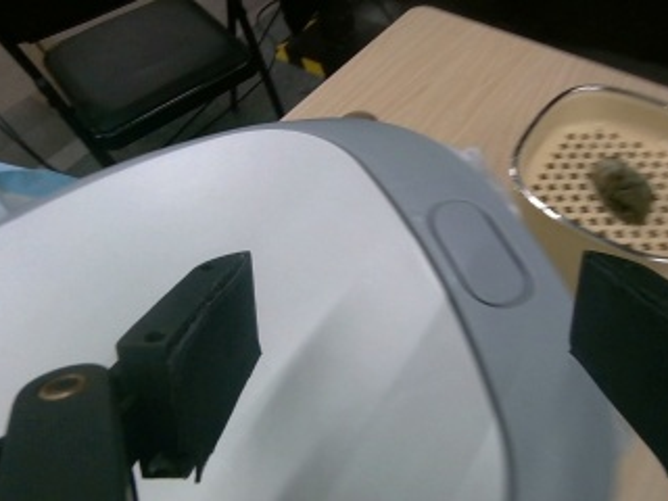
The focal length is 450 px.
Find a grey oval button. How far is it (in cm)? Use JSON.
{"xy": [491, 270], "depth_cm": 14.3}
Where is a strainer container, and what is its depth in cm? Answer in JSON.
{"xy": [602, 122], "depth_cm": 36.5}
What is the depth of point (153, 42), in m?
1.049
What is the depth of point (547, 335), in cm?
13.3
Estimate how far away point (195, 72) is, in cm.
99.0
